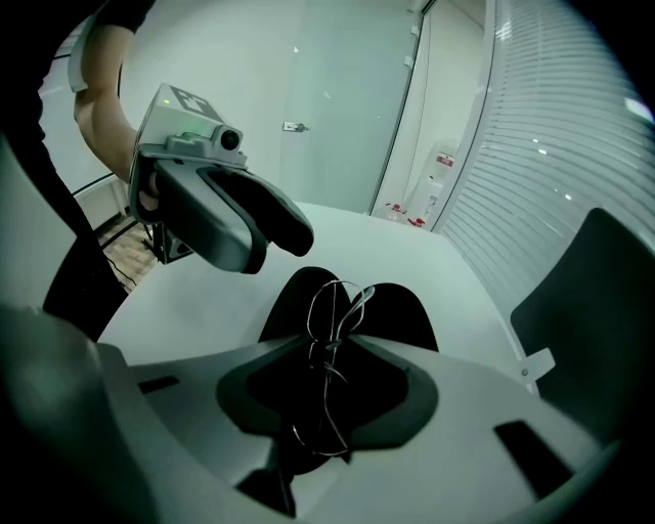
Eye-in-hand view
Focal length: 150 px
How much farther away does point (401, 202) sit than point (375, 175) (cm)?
30.0
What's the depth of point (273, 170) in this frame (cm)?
107.5
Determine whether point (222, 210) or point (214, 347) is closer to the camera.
point (222, 210)
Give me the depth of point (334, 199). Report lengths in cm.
117.4
